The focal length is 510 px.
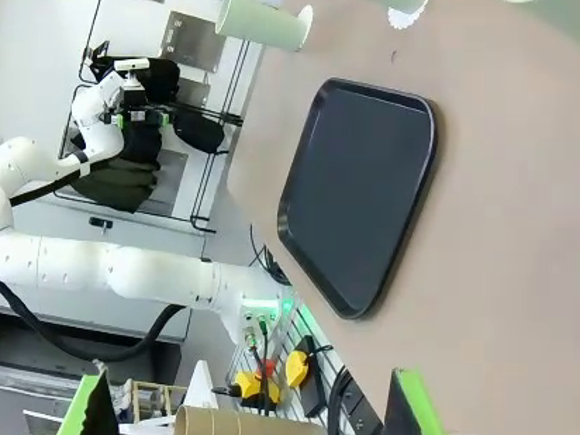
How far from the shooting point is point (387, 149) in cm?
59.4

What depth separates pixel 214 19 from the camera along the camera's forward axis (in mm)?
4028

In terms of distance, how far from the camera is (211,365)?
380.0cm

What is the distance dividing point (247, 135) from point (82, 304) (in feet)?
12.287

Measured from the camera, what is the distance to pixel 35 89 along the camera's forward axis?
3718 mm

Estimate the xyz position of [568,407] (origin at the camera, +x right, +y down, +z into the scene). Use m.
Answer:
(0.197, 0.127, 0.304)

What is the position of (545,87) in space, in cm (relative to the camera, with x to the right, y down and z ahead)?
(21.5, -10.9, 38.5)

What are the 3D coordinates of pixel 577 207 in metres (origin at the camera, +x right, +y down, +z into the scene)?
(0.213, -0.010, 0.338)

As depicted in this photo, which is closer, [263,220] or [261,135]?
[263,220]

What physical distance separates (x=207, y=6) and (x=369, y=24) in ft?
12.046

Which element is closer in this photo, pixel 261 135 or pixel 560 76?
pixel 560 76

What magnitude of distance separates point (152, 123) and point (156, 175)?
0.527m

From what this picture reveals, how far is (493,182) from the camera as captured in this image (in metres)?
0.427

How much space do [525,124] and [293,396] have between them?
0.756 m

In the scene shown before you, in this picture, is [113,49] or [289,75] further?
[113,49]

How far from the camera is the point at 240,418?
810mm

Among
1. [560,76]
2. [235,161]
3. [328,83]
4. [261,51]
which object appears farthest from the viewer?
[261,51]

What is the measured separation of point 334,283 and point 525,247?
0.305 m

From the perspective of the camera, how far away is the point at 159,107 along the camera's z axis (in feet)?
12.920

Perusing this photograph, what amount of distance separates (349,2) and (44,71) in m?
3.676

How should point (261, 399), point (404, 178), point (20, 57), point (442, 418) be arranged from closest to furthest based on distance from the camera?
1. point (442, 418)
2. point (404, 178)
3. point (261, 399)
4. point (20, 57)

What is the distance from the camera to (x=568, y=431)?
29.6 centimetres

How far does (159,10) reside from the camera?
152.01 inches
